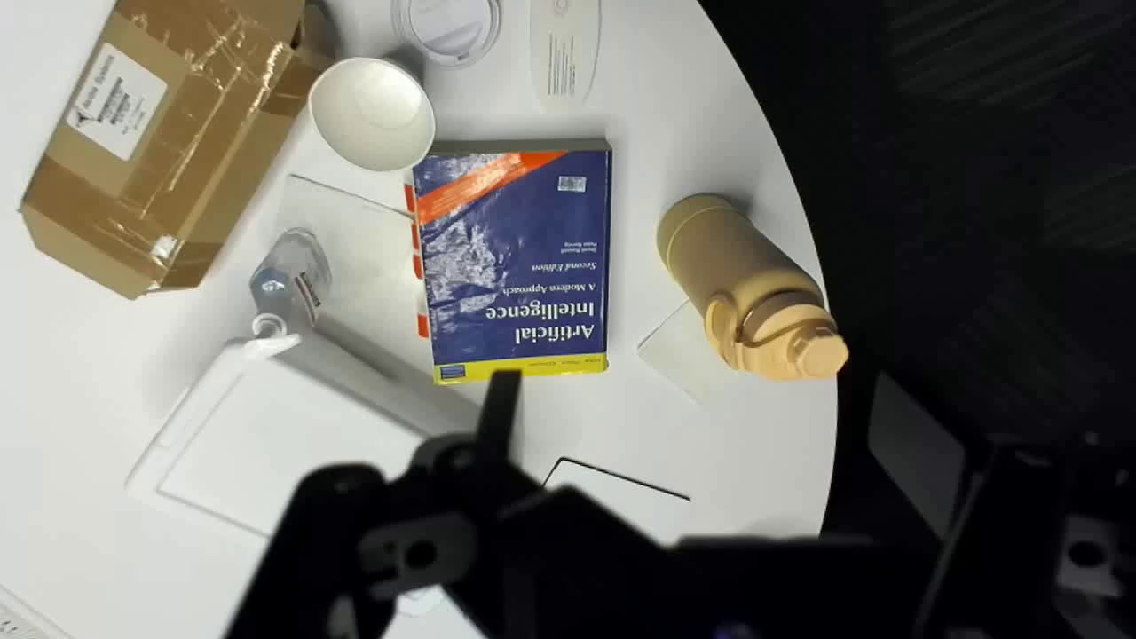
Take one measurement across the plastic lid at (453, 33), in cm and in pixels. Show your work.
Physical size ≈ 8.4 cm
Endpoints: (399, 33), (497, 33)
Size in the image = 497 - 399 = 98 px
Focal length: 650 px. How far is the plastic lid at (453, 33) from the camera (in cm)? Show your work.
Depth = focal length × physical size / size in the image = 650 × 8.4 / 98 = 55.7 cm
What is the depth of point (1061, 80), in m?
1.449
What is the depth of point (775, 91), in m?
1.391
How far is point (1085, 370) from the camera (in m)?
1.851
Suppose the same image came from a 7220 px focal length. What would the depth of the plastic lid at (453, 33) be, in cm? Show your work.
Depth = focal length × physical size / size in the image = 7220 × 8.4 / 98 = 618.9 cm
